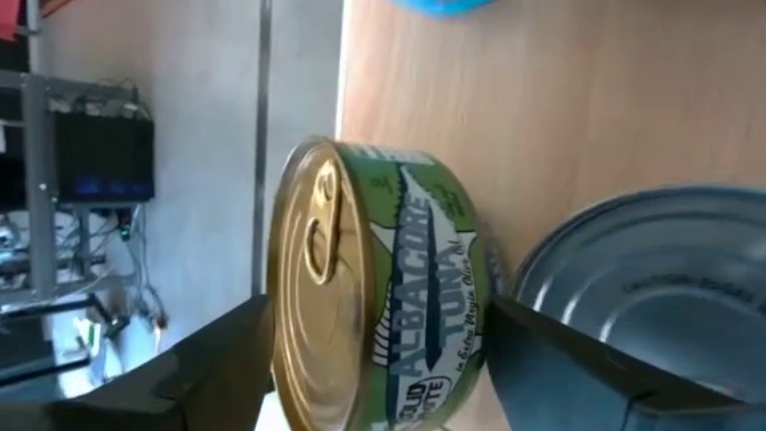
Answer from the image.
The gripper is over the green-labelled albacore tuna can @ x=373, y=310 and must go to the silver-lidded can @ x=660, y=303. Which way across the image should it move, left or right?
right
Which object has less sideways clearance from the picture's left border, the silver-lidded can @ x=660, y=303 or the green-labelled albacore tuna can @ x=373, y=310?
the green-labelled albacore tuna can
